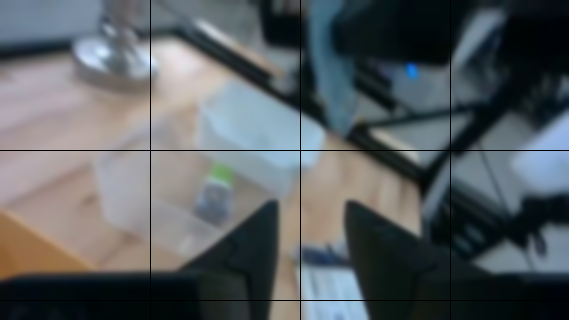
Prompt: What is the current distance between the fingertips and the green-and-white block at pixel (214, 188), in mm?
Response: 255

